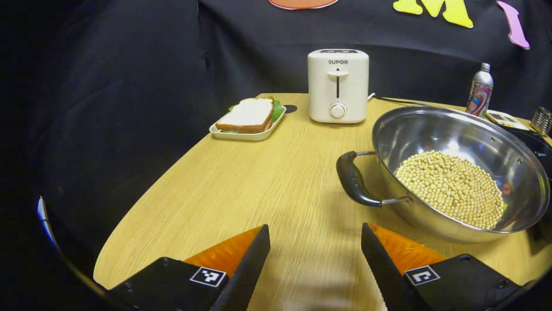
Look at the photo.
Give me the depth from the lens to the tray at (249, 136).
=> Somewhere near 0.336 m.
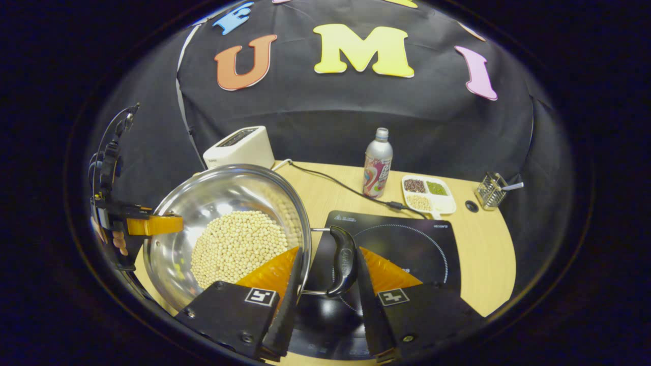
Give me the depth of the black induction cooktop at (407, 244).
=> Somewhere near 0.255 m.
